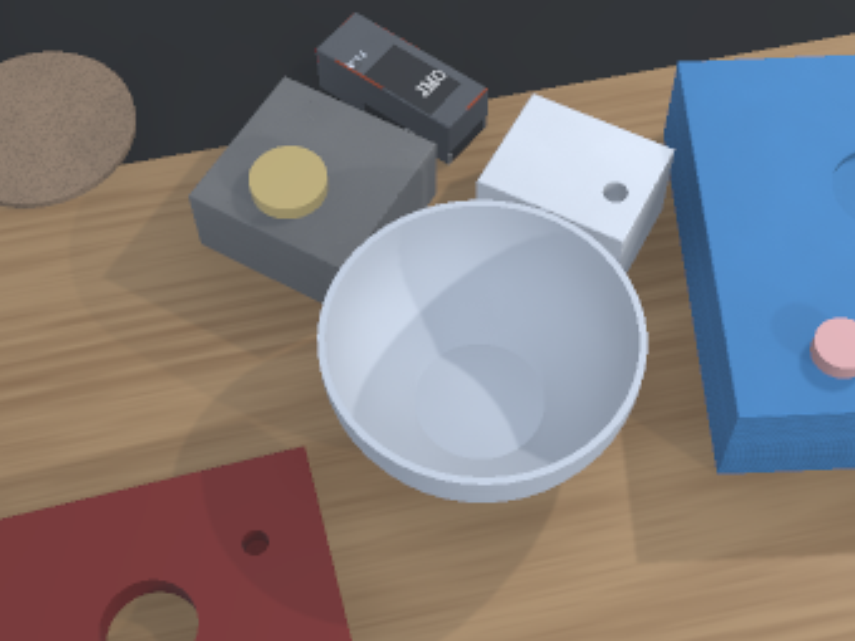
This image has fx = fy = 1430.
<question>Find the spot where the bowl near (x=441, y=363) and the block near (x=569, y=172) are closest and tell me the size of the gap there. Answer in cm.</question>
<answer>1.2 centimeters</answer>
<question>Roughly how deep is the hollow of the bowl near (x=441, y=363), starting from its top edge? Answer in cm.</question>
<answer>5.8 centimeters</answer>
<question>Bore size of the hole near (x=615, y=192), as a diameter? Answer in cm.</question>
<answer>1.1 centimeters</answer>
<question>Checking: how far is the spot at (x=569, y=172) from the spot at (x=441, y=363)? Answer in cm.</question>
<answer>10.4 centimeters</answer>
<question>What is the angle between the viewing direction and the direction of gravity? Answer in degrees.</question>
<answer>31°</answer>
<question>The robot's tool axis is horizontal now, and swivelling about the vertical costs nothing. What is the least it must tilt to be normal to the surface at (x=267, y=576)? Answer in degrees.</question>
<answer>90°</answer>
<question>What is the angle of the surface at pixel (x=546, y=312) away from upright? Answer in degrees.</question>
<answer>46°</answer>
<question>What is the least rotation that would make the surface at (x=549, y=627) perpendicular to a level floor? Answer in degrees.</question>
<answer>90°</answer>
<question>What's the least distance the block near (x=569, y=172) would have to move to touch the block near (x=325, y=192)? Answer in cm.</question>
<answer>2.9 centimeters</answer>
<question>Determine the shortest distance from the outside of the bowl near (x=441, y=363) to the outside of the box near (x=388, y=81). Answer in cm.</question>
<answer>6.9 centimeters</answer>
